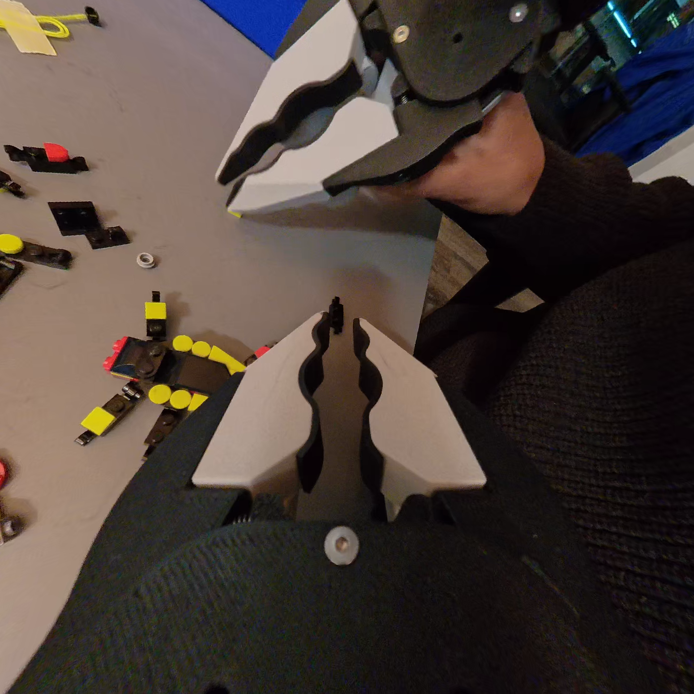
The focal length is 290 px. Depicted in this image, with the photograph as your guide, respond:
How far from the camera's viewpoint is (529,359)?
0.570 feet

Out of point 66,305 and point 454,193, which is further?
point 454,193

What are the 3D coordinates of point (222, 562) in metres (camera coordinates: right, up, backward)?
(-0.021, -0.035, -0.048)

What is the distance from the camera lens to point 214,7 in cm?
23.5

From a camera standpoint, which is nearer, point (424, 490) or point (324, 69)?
point (424, 490)

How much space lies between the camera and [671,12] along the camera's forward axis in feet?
10.29

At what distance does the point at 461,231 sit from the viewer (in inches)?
69.61

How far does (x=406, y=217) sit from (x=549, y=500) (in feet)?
0.91

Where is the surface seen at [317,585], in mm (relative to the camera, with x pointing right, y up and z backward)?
(-5, -37, -45)

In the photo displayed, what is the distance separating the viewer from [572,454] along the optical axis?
136 mm

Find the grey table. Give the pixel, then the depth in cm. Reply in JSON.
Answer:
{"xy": [262, 262], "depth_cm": 18.9}

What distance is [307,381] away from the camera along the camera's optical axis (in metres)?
0.09

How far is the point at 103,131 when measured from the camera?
0.537 feet

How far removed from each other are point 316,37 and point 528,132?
122mm

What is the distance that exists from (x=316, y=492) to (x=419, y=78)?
200 millimetres

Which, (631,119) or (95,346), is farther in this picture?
(631,119)

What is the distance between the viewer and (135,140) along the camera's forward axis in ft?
0.56

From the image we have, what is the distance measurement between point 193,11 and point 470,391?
355mm
